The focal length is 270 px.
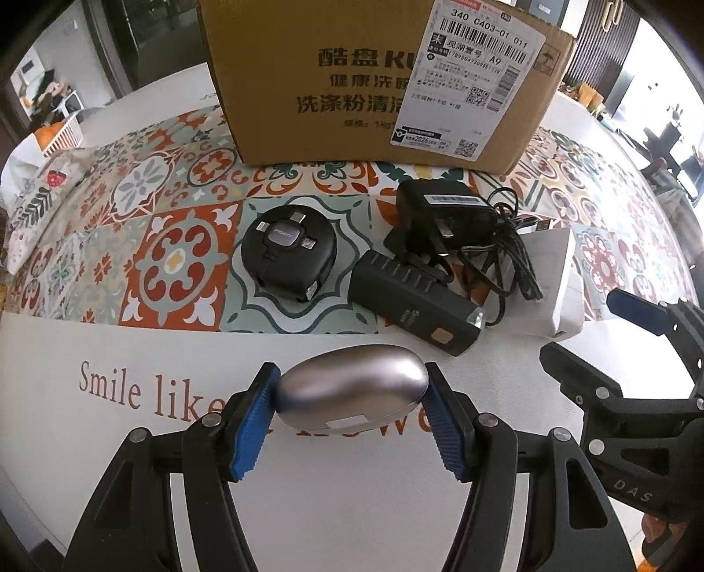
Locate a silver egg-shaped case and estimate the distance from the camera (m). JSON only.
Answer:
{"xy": [352, 390], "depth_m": 0.089}

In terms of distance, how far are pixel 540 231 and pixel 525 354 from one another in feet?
0.271

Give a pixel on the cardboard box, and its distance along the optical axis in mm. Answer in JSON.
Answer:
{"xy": [374, 79], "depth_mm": 124}

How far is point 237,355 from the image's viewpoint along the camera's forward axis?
0.142 metres

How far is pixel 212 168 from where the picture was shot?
200 mm

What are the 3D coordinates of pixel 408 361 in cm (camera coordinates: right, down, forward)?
(2.2, 2.3, 9.6)

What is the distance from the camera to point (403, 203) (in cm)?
15.4

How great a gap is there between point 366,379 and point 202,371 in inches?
4.10

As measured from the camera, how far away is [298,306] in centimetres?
15.3

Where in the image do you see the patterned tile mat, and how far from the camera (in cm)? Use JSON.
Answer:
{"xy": [176, 264], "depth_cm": 16.2}

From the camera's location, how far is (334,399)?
8.8 centimetres

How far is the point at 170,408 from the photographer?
0.128 metres

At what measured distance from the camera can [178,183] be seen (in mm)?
195

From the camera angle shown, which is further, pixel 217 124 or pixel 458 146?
pixel 217 124

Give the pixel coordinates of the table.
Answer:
(110, 440)

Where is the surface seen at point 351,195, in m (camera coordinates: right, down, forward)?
(0.002, -0.074, 0.184)

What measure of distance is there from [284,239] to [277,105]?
0.313 ft

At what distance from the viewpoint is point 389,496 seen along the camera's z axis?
11.4 cm

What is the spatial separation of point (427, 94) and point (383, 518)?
251mm

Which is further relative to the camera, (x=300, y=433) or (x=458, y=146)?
(x=458, y=146)

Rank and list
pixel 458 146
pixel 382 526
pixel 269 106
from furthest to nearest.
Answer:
1. pixel 458 146
2. pixel 269 106
3. pixel 382 526
